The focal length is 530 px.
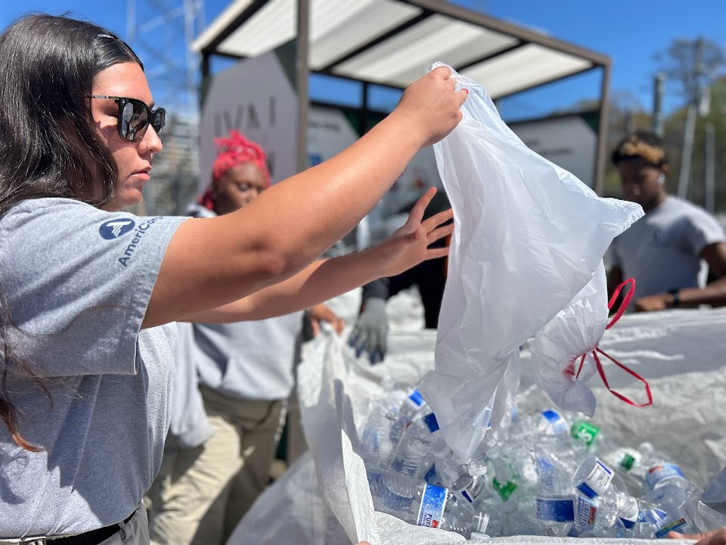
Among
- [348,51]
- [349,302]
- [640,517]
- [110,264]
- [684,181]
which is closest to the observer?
[110,264]

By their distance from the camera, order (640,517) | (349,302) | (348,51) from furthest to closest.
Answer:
1. (348,51)
2. (349,302)
3. (640,517)

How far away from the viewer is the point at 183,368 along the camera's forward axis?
1.93 meters

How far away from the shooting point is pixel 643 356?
163 centimetres

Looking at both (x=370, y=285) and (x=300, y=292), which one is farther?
(x=370, y=285)

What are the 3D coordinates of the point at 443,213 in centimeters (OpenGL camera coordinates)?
(19, 14, -124)

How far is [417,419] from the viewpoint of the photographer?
1313 millimetres

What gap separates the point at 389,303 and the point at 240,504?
202 centimetres

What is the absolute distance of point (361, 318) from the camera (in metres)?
1.95

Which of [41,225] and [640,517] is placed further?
[640,517]

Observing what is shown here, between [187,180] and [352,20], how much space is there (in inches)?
347

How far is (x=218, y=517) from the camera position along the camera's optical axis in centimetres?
215

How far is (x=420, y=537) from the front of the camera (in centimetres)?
99

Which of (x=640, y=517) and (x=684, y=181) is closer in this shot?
(x=640, y=517)

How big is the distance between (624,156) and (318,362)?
2.05 meters

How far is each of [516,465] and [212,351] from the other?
1.30 meters

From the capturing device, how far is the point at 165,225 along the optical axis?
2.24ft

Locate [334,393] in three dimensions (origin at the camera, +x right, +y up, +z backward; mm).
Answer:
(-75, -318, -1389)

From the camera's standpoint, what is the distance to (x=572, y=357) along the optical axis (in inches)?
43.2

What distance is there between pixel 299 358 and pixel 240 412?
343 millimetres

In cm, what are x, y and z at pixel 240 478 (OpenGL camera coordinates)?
(-54, -91, -234)

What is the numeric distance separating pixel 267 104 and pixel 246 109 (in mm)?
435

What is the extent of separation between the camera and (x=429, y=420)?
4.08 ft
